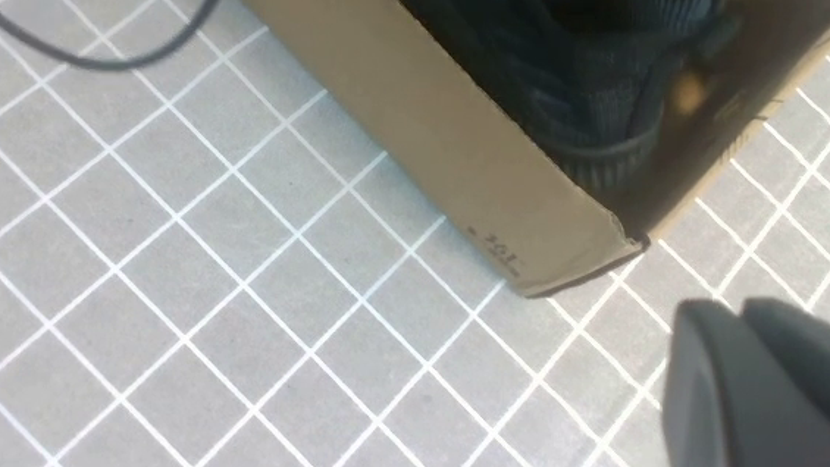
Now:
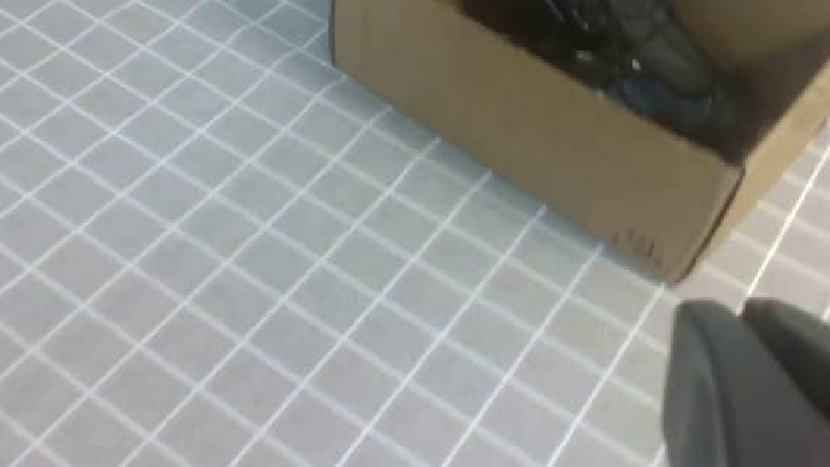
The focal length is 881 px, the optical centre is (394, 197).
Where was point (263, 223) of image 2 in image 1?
out of view
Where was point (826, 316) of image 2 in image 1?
[656, 376]
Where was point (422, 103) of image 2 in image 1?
out of view
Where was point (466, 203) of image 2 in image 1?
[270, 143]
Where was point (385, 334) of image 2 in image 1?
[110, 322]
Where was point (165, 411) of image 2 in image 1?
out of view
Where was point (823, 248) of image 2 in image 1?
[682, 285]
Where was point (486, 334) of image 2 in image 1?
[246, 341]
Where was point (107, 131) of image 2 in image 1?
out of view
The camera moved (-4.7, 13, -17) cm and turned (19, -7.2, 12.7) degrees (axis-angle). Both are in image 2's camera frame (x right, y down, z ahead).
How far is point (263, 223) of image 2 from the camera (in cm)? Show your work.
Match in image 1: out of view, so can't triangulate
Depth by eye ≈ 60.7 cm
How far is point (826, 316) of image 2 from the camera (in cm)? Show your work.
Match in image 1: (656, 376)
Lens distortion: small
With the camera's turn undone = (656, 376) rotated by (-19, 7.2, -12.7) degrees = (901, 641)
Shift in y = 641 − 316 = 325 px
Pixels from centre = 641 − 197 = 444 px
Depth = (focal length × move down − pixels from centre × move ahead) / shift = (881 × 13 − 444 × (-17)) / 325 = (11453 − (-7548)) / 325 = 19001 / 325 = 58.5 cm
